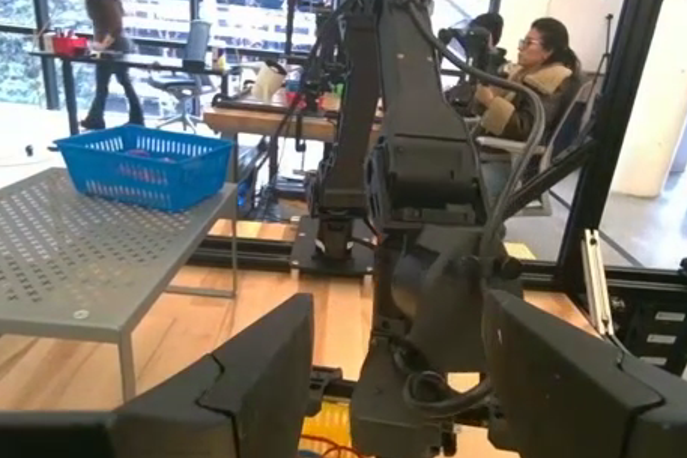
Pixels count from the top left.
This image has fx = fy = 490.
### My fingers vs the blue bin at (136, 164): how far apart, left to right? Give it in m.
left by 0.23 metres

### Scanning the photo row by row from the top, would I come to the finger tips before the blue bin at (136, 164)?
no

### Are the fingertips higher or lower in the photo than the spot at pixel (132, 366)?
higher

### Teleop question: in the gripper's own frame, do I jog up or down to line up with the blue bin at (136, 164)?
down

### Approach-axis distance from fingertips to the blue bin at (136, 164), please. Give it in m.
0.36 metres

